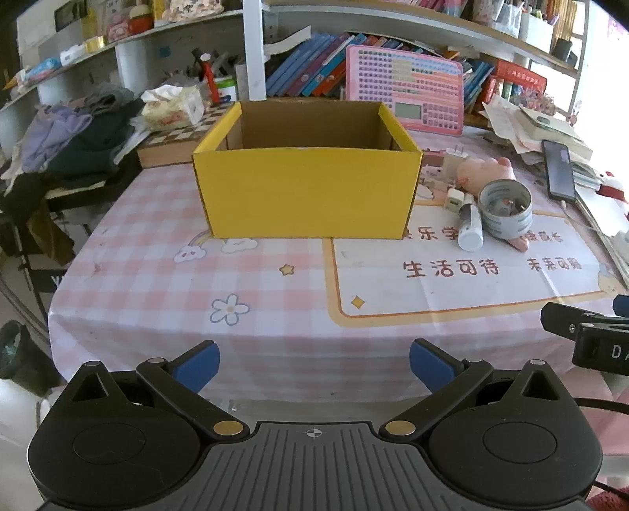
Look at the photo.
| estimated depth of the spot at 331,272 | 318 millimetres. |
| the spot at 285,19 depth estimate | 656 millimetres. |
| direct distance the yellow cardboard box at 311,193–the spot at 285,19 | 786 millimetres. |
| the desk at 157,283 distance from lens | 302 millimetres. |
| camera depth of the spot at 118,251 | 339 millimetres. |
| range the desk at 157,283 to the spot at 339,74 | 680 millimetres. |
